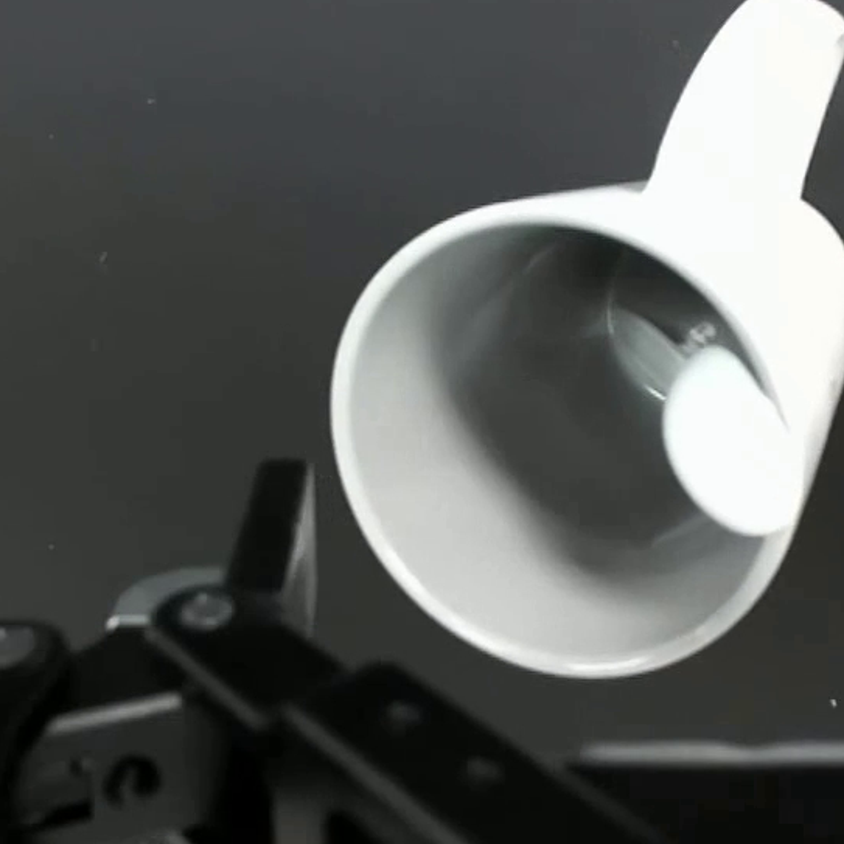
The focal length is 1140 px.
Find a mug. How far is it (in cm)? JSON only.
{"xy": [596, 345], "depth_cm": 30.3}
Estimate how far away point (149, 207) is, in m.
0.39
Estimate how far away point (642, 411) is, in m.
0.30
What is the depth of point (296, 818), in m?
0.10
